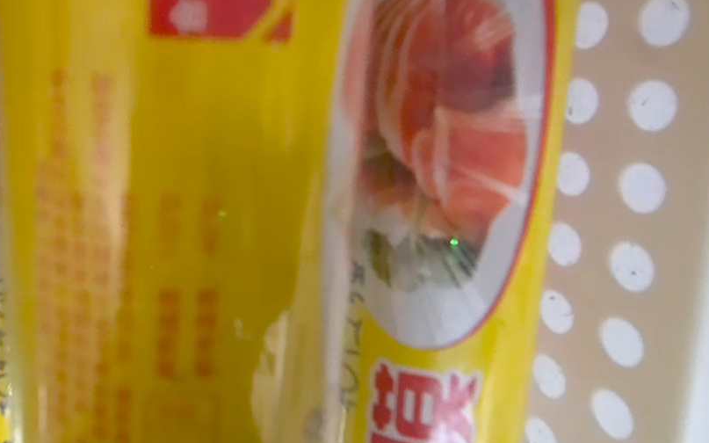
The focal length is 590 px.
Measured from the camera, the surface at (x=127, y=146) is 2 inches away.
Of the surface at (x=222, y=328) and the white basket near (x=625, y=193), the camera is farther from the white basket near (x=625, y=193).
Depth-wise, of the surface at (x=385, y=341) and the surface at (x=131, y=416), the nearer is the surface at (x=131, y=416).
Between the surface at (x=614, y=206) and the surface at (x=432, y=60), the one that comes first in depth is the surface at (x=432, y=60).
The estimated depth of the surface at (x=151, y=228) from the camera is 2 inches.
The vector from the surface at (x=151, y=228) to the white basket near (x=625, y=193) has a length of 4 inches.
